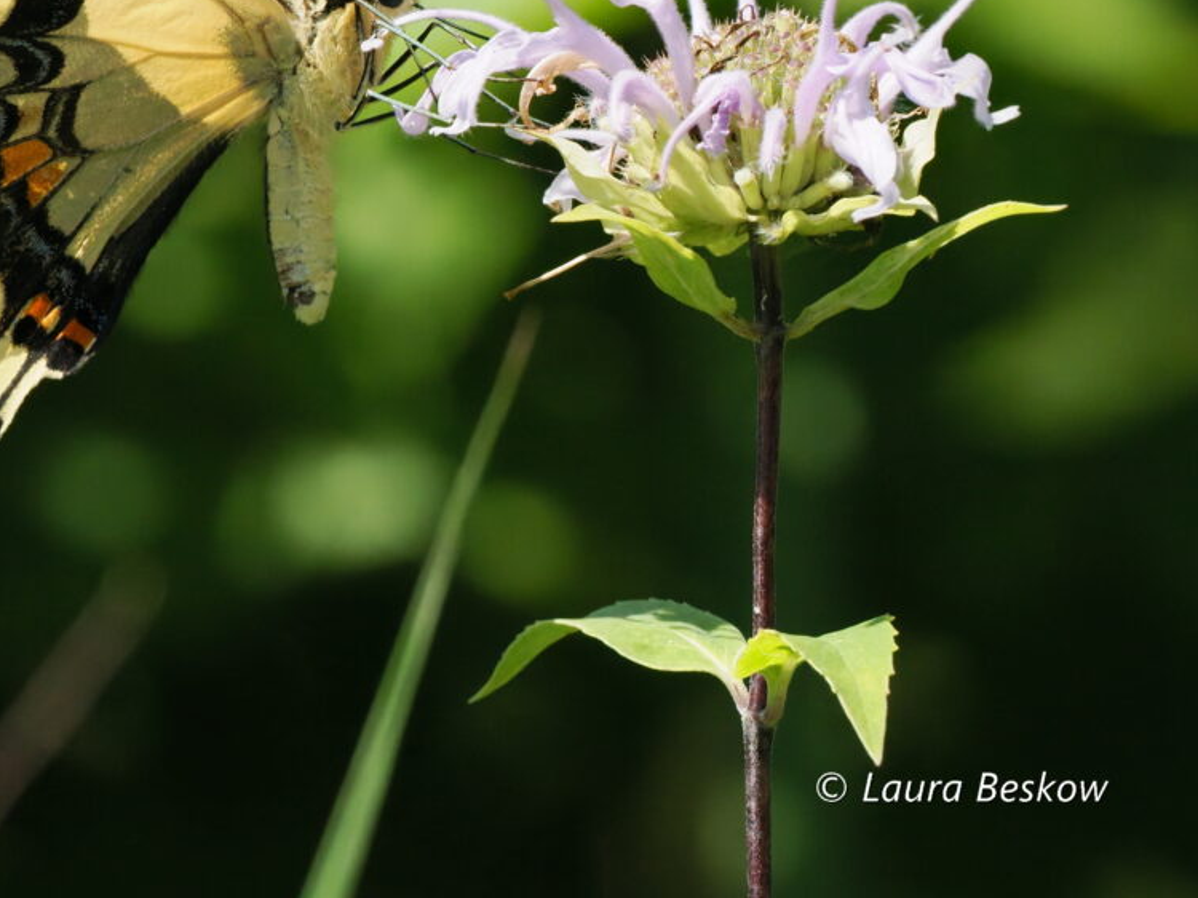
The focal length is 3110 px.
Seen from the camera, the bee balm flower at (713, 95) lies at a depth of 25.1 centimetres.
